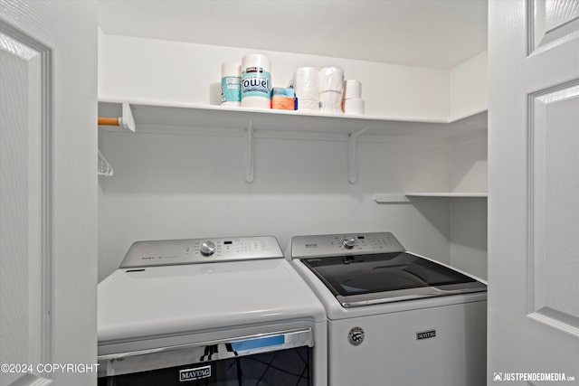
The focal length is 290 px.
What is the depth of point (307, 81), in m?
1.501
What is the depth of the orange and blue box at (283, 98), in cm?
145.1
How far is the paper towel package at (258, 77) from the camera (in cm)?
139.4
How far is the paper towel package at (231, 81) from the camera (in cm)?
143.9
